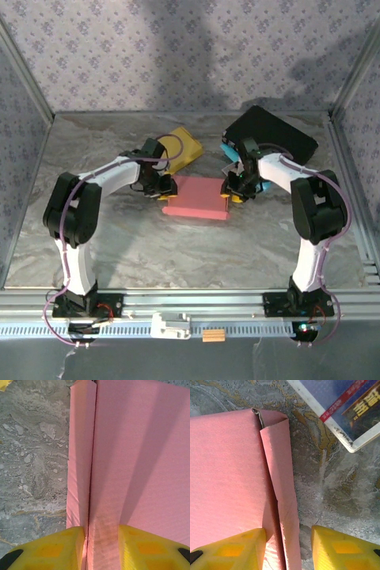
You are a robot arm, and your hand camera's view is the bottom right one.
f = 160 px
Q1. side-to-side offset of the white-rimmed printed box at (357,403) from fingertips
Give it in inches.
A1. right 1.0

